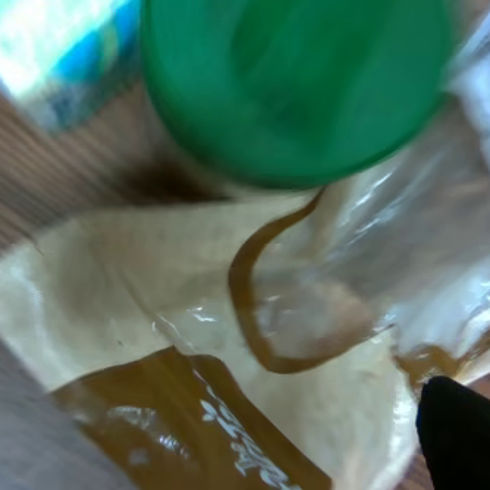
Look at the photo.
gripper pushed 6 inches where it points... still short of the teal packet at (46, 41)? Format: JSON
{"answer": false}
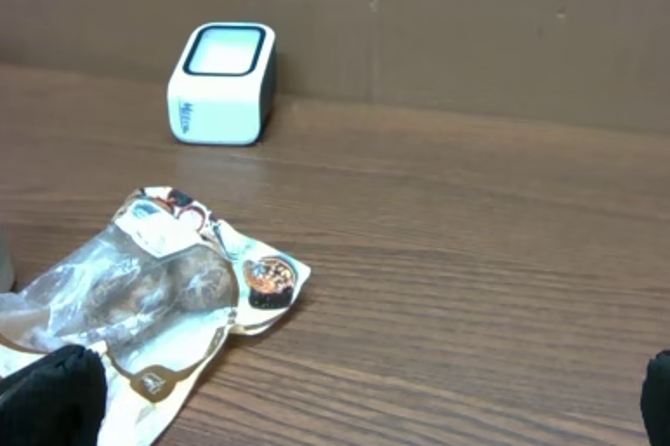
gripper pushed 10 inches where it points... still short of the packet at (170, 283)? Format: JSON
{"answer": false}
